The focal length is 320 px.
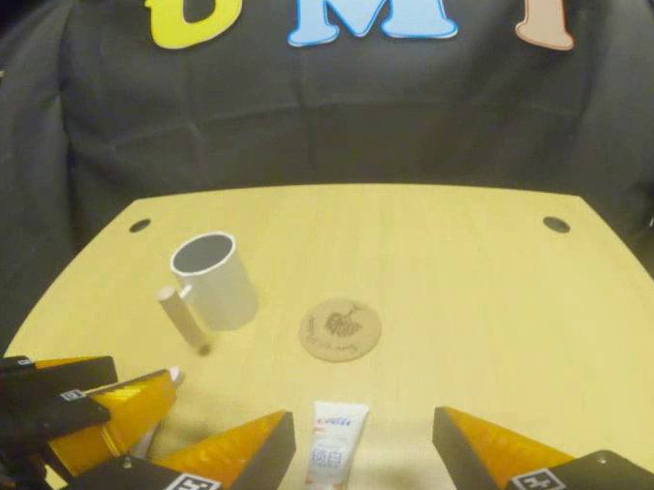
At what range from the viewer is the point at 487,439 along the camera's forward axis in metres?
0.090

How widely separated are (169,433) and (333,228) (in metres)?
0.420

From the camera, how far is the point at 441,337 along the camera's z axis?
31.0 centimetres

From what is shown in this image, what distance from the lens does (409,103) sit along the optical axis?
566 mm

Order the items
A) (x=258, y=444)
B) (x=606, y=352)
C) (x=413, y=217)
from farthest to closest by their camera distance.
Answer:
(x=413, y=217)
(x=606, y=352)
(x=258, y=444)

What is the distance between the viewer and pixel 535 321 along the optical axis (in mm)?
304

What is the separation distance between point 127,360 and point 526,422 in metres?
0.465

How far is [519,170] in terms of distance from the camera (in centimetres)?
59.0

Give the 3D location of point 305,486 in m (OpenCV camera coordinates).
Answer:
(-0.026, 0.222, 0.181)

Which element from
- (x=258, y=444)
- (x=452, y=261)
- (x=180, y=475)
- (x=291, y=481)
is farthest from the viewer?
(x=452, y=261)

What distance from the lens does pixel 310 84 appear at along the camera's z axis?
582mm

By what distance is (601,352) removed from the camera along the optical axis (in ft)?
0.787

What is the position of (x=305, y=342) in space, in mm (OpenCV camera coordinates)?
(-25, 120, 326)

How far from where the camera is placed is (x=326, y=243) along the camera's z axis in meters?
0.485

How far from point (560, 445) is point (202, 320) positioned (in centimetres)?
43.9

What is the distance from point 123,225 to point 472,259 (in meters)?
0.756

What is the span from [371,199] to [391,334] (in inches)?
13.85

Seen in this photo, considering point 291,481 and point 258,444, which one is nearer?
point 258,444

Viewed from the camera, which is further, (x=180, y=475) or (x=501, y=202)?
(x=501, y=202)

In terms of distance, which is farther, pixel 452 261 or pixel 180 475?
pixel 452 261

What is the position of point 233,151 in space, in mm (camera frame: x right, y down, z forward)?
(-230, -260, 706)

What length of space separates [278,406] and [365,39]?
0.706m

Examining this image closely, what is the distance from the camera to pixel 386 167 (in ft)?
2.190
